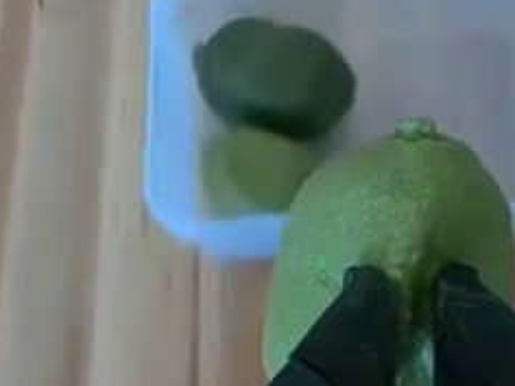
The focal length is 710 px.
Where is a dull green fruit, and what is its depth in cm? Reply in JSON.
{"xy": [258, 164], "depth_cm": 29.1}
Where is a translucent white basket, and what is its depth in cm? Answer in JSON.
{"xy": [452, 20], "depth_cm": 37.2}
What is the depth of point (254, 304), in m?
0.316
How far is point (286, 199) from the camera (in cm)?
29.0
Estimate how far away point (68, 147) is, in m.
0.344
